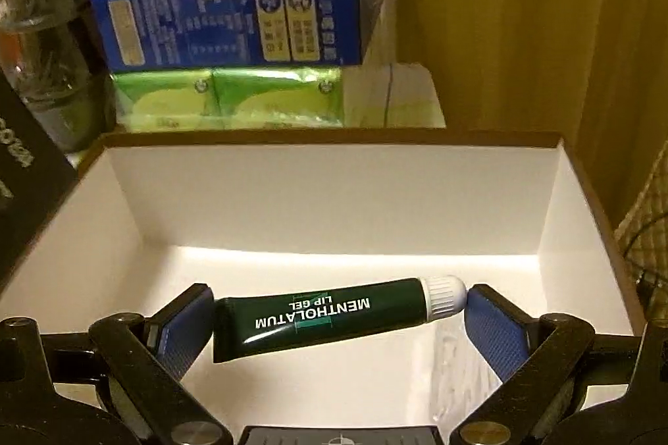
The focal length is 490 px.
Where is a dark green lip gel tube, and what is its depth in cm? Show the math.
Position in the image: (322, 321)
Opposite edges: (334, 289), (342, 341)
Size in pixels = √((342 − 334)² + (341 − 289)²) = 53 px
True size ≈ 1.4 cm
Depth = focal length × true size / size in pixels = 490 × 1.4 / 53 = 12.9 cm
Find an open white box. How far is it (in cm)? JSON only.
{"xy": [342, 192], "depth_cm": 34.5}
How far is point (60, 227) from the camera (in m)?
0.290
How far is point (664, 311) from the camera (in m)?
0.613
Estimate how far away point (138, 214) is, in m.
0.384
